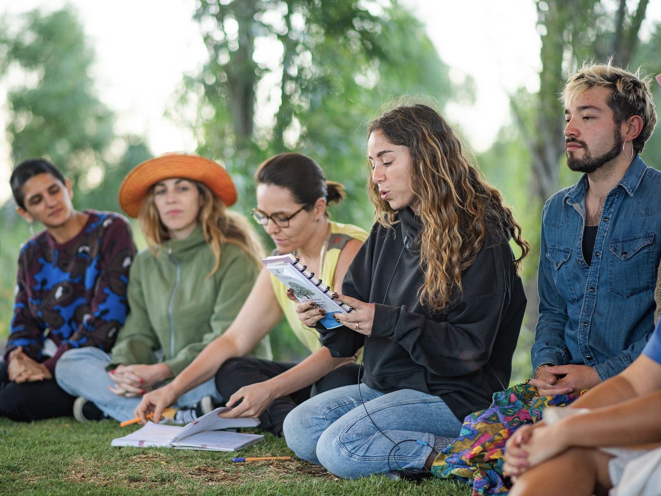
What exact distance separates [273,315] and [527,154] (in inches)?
125

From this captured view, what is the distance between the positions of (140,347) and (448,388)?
1992 millimetres

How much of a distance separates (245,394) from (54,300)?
174cm

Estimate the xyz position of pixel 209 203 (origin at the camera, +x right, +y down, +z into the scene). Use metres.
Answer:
(-0.71, -0.26, 3.90)

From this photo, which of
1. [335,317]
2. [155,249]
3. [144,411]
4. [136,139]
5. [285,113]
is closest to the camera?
[335,317]

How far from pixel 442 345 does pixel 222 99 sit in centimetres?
368

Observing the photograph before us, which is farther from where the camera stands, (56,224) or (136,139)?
(136,139)

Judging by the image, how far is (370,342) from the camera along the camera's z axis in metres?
2.63

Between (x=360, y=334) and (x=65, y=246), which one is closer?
(x=360, y=334)

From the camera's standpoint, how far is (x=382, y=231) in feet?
9.13

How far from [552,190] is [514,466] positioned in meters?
3.67

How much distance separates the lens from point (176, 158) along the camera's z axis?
3.84 m

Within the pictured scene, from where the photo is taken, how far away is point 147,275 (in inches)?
152

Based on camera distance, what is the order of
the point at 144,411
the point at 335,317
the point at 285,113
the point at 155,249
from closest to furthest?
1. the point at 335,317
2. the point at 144,411
3. the point at 155,249
4. the point at 285,113

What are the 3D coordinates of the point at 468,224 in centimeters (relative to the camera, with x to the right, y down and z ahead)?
(52, -9, 254)

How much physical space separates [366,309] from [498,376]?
668 mm

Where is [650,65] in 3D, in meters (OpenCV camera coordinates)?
(2.64, -1.51, 5.57)

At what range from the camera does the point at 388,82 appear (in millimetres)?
6474

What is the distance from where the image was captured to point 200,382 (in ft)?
10.9

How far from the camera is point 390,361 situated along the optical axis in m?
2.57

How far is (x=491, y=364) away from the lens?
8.63 ft

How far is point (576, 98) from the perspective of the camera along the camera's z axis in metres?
2.55

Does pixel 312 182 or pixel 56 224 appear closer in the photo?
pixel 312 182
